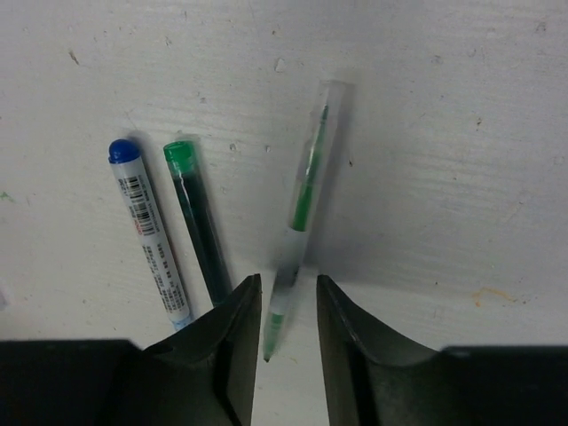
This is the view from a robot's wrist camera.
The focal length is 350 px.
Measured in 3D, the distance from the blue cap at (122,150) to the green pen at (324,114) is 7.6 cm.
The width across the blue cap at (122,150) works out to 1.1 cm.
